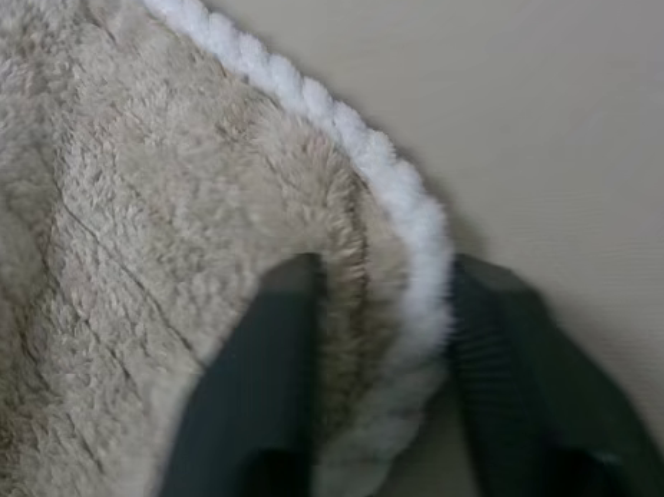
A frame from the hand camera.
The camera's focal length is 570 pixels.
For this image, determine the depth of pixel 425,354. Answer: It's 87 mm away.
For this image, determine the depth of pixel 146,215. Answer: It's 108 mm away.
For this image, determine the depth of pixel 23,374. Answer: It's 98 mm away.
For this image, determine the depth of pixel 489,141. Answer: It's 112 mm away.
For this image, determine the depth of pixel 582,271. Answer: It's 101 mm away.
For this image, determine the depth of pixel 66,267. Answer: It's 106 mm away.
